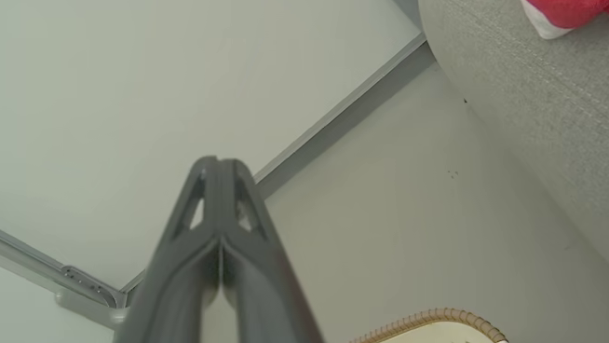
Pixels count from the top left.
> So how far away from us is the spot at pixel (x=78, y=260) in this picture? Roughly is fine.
1024 millimetres
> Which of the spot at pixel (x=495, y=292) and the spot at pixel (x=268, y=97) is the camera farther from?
The spot at pixel (x=268, y=97)
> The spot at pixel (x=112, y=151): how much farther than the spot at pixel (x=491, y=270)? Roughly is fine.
239 millimetres
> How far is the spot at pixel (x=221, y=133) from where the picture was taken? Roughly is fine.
911 millimetres
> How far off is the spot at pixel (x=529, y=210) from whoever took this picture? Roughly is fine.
651 millimetres
